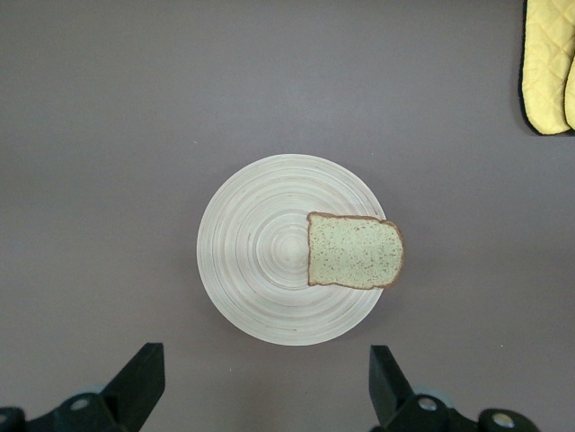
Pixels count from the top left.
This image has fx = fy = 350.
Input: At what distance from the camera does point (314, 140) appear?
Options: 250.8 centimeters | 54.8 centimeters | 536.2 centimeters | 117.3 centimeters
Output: 54.8 centimeters
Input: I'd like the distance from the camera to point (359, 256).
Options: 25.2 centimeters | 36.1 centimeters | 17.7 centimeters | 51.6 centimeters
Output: 51.6 centimeters
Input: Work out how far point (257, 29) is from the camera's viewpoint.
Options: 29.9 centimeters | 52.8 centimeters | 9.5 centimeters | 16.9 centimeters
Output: 52.8 centimeters
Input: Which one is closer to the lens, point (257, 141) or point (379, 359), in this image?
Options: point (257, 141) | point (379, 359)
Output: point (379, 359)
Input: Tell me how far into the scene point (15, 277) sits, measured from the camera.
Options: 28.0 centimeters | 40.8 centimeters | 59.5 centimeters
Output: 59.5 centimeters
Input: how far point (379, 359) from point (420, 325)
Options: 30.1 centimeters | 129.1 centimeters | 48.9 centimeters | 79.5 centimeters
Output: 48.9 centimeters
